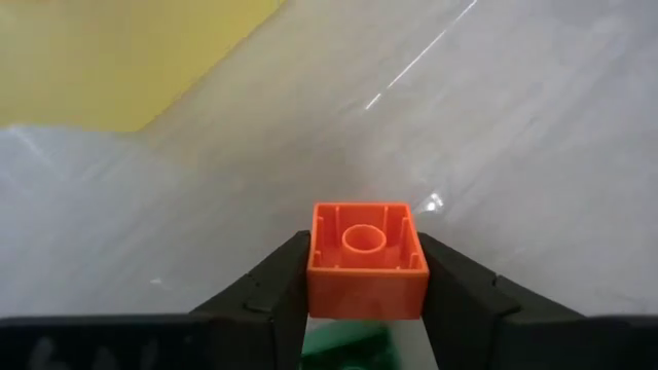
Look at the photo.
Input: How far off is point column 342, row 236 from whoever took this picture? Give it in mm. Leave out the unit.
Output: 96
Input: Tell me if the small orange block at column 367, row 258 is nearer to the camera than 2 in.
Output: No.
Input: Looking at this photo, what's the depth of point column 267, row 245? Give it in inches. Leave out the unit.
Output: 5.0
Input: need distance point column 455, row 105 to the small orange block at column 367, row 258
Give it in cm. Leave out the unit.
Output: 7.4
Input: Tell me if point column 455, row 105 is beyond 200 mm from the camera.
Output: No.
